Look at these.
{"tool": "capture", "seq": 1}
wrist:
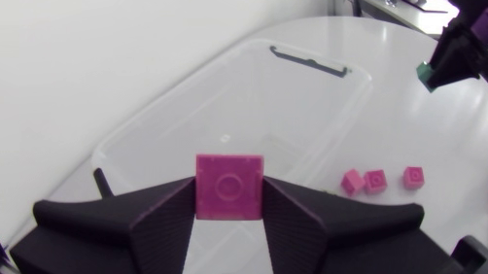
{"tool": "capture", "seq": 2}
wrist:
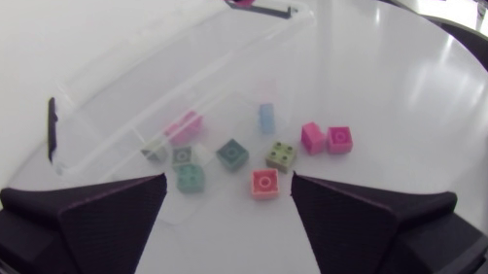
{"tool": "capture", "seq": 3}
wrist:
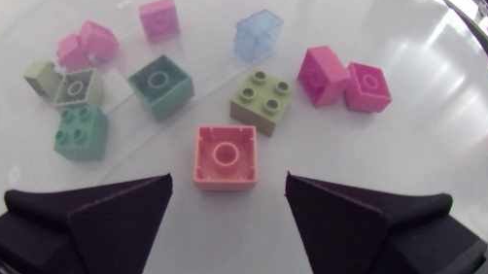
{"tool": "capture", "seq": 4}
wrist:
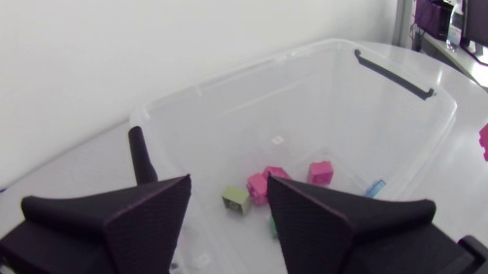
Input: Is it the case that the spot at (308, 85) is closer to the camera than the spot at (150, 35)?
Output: Yep.
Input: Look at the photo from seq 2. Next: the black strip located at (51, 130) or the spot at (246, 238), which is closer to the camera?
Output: The black strip located at (51, 130).
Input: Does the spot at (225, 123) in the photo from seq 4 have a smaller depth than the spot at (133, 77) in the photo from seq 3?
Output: Nope.
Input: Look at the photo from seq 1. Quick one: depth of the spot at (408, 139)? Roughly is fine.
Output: 34 centimeters.
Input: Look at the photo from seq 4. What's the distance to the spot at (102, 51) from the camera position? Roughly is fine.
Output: 36 centimeters.
